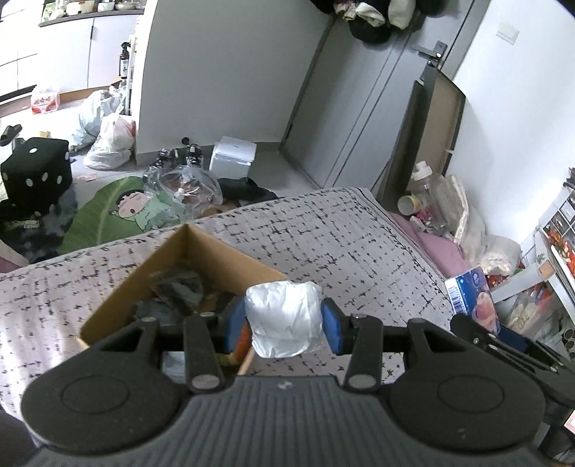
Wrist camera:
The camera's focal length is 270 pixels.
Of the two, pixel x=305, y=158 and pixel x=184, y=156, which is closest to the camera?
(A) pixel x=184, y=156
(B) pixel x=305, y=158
(A)
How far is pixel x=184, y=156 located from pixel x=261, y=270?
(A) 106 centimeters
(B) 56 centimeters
(A)
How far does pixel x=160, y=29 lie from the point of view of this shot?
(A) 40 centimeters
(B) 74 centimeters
(B)
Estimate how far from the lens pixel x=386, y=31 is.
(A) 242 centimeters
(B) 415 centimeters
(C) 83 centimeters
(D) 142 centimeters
(C)
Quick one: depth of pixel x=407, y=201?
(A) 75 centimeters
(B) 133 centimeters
(A)
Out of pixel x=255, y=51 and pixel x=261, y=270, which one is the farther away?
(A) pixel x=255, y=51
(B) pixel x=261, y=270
(A)
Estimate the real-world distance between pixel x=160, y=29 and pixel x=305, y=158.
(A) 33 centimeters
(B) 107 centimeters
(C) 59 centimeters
(B)
